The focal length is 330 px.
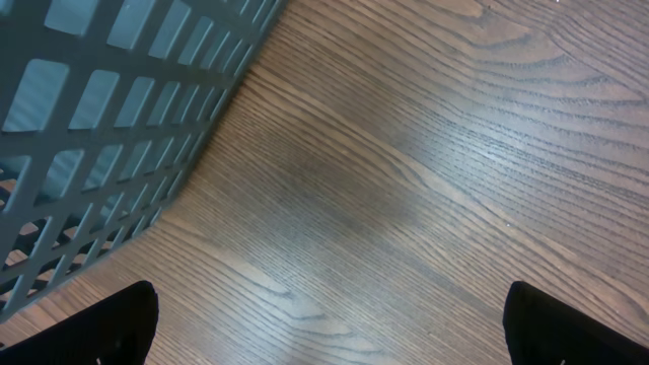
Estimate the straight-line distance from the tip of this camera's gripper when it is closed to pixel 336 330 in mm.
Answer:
235

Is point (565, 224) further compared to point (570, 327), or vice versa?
point (565, 224)

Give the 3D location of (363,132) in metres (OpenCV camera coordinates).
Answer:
(0.031, -0.042, 0.273)

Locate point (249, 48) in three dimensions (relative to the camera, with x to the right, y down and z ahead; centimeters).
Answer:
(-5.9, -10.6, 25.7)

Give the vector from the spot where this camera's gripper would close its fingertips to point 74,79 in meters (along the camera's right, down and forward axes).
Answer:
(-0.095, -0.074, 0.029)

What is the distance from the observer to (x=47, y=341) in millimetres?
62

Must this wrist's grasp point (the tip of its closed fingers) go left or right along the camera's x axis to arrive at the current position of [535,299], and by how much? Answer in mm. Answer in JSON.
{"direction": "right", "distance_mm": 51}

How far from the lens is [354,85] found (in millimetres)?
268

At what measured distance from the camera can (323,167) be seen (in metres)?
0.283

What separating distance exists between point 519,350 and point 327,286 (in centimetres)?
22.9

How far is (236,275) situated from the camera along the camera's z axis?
31.4cm

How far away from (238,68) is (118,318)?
22.0cm

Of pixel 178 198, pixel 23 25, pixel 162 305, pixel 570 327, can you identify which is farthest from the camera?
pixel 162 305

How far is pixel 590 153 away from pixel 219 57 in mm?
281

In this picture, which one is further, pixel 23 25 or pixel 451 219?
pixel 451 219

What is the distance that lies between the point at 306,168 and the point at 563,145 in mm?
202

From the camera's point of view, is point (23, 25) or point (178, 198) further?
point (178, 198)

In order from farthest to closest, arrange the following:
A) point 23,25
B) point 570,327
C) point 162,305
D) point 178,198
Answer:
1. point 162,305
2. point 178,198
3. point 23,25
4. point 570,327

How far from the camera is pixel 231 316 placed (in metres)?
0.323

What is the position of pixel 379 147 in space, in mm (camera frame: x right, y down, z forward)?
(45, -30, 273)

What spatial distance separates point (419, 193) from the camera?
0.273m

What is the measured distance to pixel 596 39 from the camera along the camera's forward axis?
0.772 ft

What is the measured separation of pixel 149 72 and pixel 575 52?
28.4 centimetres

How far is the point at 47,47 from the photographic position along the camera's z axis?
108mm

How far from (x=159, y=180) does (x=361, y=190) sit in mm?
162

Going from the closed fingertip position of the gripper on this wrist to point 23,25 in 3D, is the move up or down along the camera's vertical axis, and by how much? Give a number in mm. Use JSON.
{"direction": "up", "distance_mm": 81}

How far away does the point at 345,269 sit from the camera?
0.295 metres
